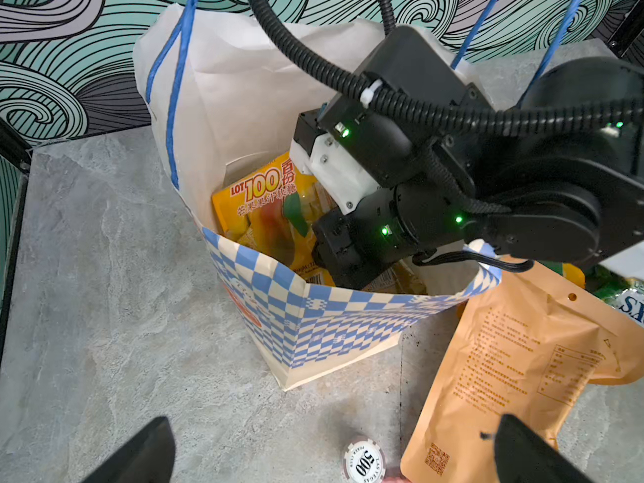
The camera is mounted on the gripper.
<question>In a left-to-right scan of the image, is the tan-orange pouch met before or after the midpoint?</question>
<answer>after</answer>
<question>In a sideways sweep starting at the far left edge of the camera view, does the gripper line up with the tan-orange pouch after or before its current spot?</question>
<answer>after</answer>
